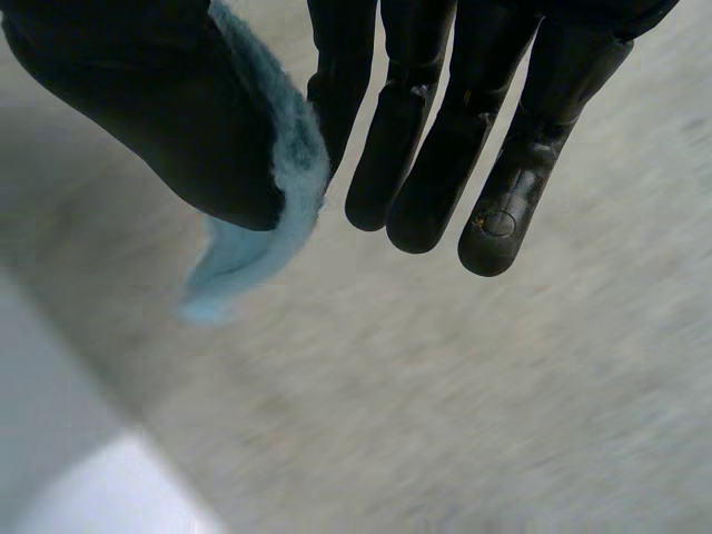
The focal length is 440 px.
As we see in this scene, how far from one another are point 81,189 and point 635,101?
2.486 feet

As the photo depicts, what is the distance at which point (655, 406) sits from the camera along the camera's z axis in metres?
0.589

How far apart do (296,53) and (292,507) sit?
23.71 inches

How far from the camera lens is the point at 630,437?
1.928 feet

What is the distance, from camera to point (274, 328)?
1.890 feet

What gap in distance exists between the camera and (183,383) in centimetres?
57.1

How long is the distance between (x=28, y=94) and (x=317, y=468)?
62.5cm

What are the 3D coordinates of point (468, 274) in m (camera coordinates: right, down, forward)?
(0.156, 0.015, 0.585)

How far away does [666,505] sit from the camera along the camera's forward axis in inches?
23.10

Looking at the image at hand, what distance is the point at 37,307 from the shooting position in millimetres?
568

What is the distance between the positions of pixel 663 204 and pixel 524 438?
372 millimetres

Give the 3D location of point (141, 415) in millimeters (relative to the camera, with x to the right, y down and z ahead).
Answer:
(-274, 199, 569)

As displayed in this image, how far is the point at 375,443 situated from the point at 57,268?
0.477 m

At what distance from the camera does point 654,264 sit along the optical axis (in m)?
0.592

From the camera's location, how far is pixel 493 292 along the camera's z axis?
58.5 centimetres

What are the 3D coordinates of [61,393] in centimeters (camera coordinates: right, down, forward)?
(-34.0, 15.2, 50.8)

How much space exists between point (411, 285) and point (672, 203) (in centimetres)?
37.8

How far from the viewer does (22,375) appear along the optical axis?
47.9cm
